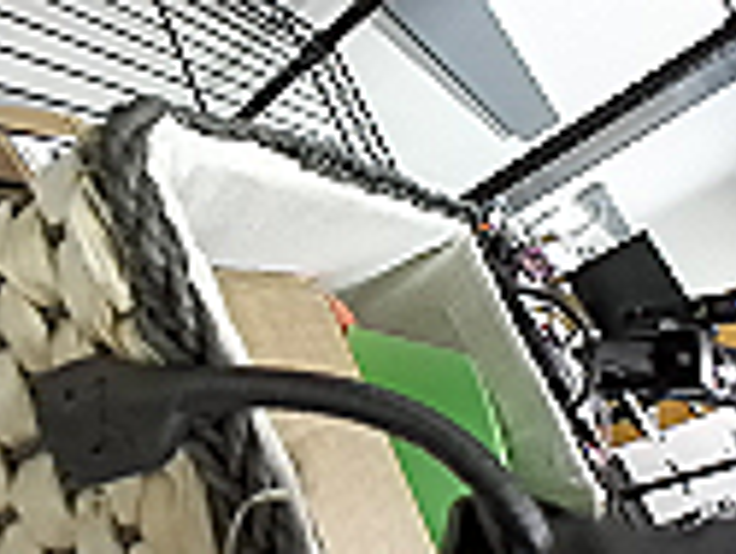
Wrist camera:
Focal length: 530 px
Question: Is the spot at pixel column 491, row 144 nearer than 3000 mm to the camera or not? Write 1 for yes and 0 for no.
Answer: 1

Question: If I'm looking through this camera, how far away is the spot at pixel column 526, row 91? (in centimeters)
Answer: Approx. 119.7 cm

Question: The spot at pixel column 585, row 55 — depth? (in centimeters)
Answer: Approx. 115.8 cm

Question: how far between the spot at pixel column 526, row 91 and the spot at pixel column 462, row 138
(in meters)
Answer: Approx. 0.237 m

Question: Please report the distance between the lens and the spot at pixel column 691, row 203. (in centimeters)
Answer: Approx. 387.9 cm

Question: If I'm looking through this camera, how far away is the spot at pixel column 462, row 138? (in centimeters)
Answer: Approx. 139.7 cm

